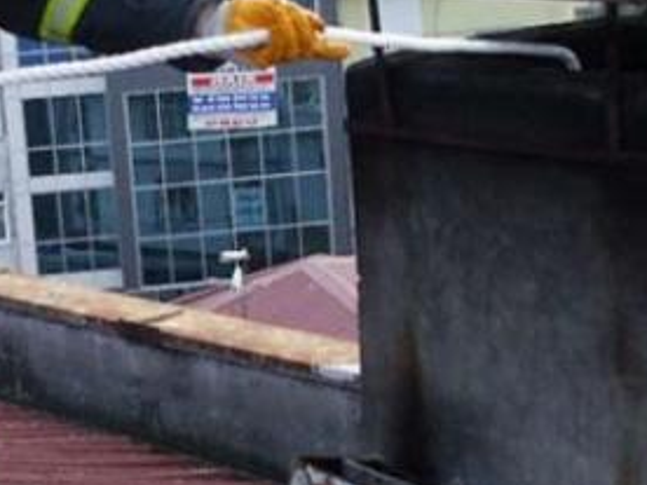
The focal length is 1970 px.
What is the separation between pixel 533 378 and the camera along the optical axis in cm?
274

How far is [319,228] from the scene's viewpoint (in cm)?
2369

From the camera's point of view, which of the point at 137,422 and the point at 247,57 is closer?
the point at 247,57

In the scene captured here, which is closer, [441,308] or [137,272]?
[441,308]

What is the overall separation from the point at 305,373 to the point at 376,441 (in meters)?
1.07

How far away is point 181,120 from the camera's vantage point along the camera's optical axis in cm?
2317

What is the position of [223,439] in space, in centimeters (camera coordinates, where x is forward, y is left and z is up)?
(446, 22, -44)

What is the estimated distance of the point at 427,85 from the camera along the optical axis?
284 cm

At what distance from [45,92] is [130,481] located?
18587 mm

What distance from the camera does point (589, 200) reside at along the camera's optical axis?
8.57ft

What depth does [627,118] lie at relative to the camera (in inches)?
101

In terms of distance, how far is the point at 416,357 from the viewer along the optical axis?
9.65 feet

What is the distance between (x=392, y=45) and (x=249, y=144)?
20.7 meters

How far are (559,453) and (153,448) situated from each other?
2040 millimetres

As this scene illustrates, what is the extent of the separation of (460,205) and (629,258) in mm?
327

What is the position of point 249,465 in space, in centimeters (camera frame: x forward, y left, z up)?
(441, 17, -49)

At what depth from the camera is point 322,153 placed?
23.4 metres

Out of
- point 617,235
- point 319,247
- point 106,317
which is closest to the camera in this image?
point 617,235

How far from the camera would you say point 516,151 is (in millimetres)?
2698

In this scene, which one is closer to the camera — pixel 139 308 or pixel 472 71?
pixel 472 71

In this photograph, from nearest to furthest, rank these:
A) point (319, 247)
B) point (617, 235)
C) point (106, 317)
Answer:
point (617, 235) → point (106, 317) → point (319, 247)

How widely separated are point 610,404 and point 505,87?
1.47 ft

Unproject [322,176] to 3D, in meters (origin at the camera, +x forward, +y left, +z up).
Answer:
(23.44, 0.02, 0.78)
